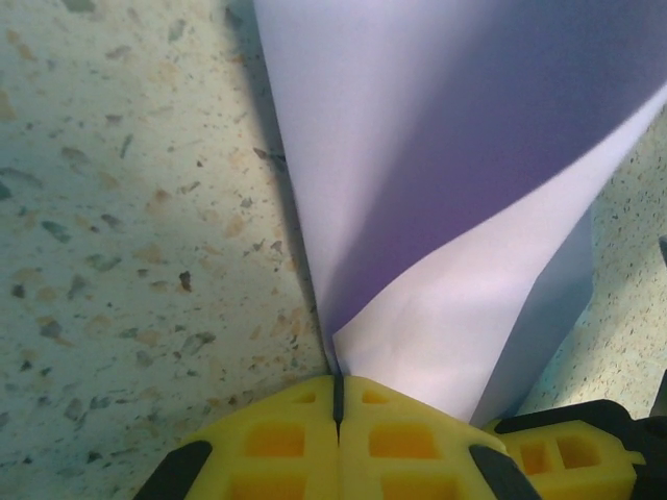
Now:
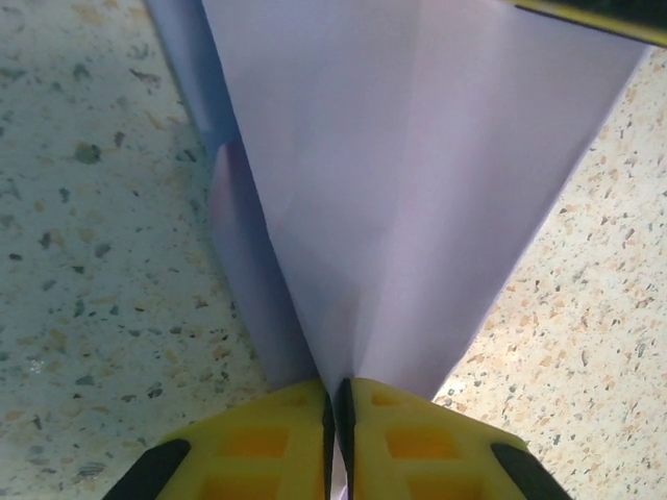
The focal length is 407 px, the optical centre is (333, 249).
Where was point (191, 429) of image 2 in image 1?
on the gripper
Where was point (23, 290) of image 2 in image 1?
out of view
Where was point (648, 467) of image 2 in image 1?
out of view
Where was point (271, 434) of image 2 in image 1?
on the gripper
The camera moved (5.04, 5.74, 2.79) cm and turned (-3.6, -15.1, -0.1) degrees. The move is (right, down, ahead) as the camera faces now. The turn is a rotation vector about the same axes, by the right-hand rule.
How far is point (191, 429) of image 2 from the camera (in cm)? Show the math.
Match in image 1: it moves with the camera, so can't triangulate
Estimated depth ≈ 6.7 cm
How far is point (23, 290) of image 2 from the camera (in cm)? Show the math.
Match in image 1: out of view, so can't triangulate
Estimated depth ≈ 6.8 cm
